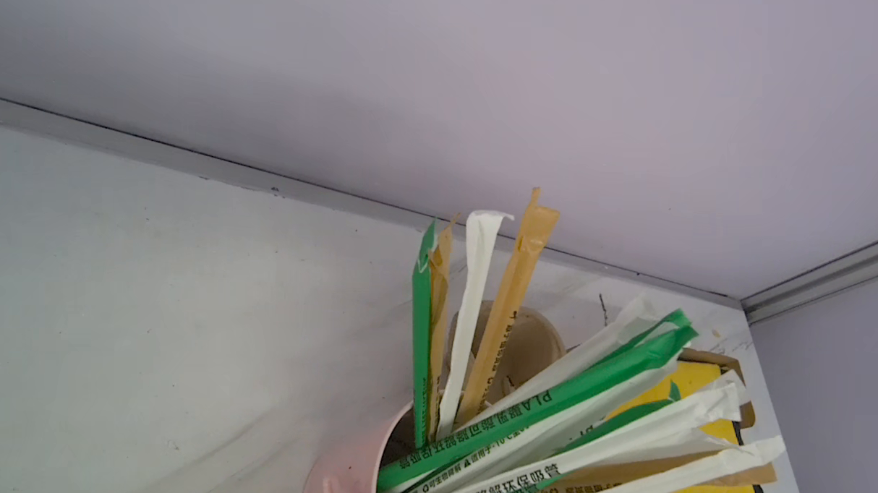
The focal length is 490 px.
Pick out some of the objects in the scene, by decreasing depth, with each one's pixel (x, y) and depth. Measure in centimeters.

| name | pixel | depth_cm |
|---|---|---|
| yellow packet | [538, 223] | 19.4 |
| green wrapped straw | [422, 275] | 15.9 |
| yellow packet | [440, 256] | 15.8 |

